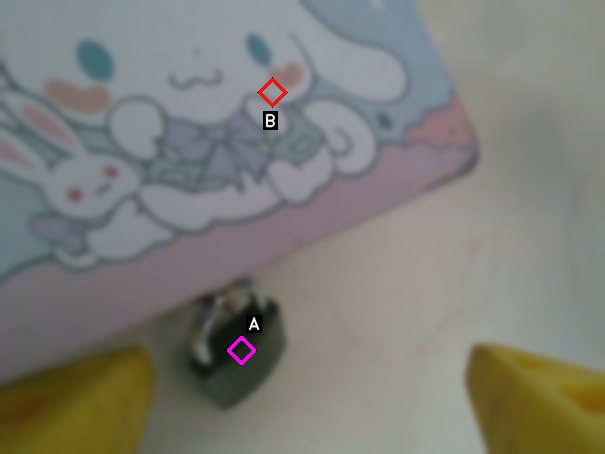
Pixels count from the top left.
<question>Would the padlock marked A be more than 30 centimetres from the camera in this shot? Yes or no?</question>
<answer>no</answer>
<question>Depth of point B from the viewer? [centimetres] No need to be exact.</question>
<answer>8 centimetres</answer>
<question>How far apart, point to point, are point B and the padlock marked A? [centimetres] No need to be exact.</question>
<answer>8 centimetres</answer>
